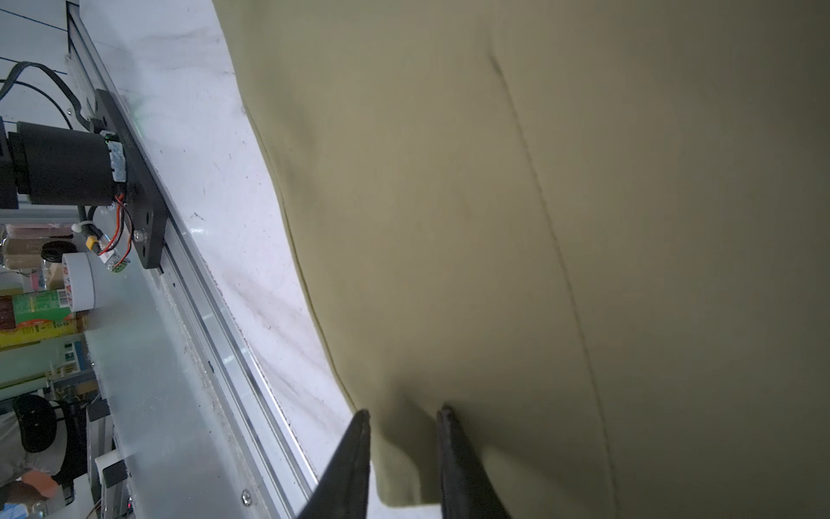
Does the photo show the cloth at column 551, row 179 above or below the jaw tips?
In the photo, the cloth at column 551, row 179 is above the jaw tips.
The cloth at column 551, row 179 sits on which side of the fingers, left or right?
I'm going with right.
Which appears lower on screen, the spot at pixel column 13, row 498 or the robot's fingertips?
The spot at pixel column 13, row 498 is lower in the 2D image.
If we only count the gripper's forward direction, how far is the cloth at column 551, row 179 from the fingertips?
8 mm or so.
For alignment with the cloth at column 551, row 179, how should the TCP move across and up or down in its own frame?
Move 34 mm right and 73 mm up.
